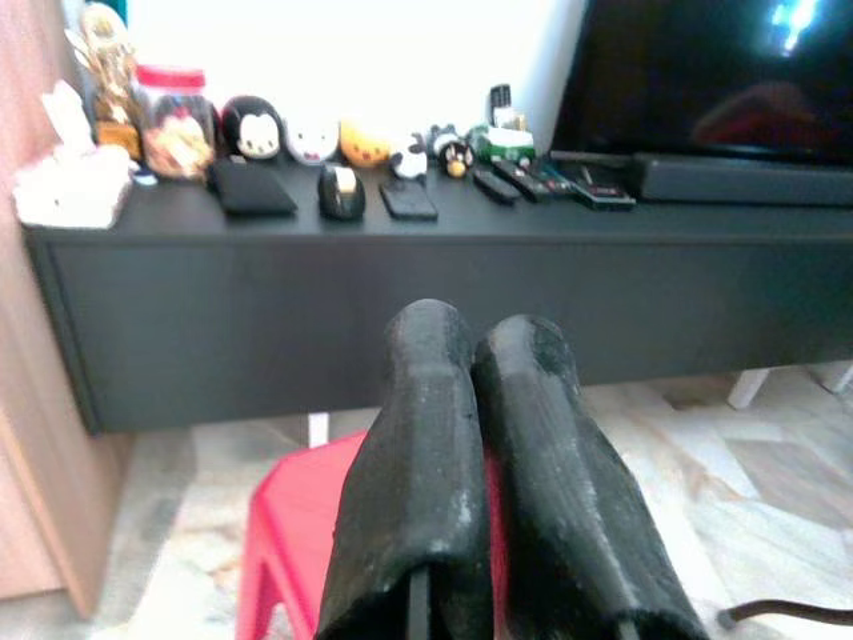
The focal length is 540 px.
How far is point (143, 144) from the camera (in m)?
0.878
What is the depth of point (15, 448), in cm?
61.7
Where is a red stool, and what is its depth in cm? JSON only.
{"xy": [295, 503], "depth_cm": 54.8}
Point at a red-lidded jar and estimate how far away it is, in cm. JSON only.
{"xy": [176, 110], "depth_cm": 81.9}
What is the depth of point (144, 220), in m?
0.731
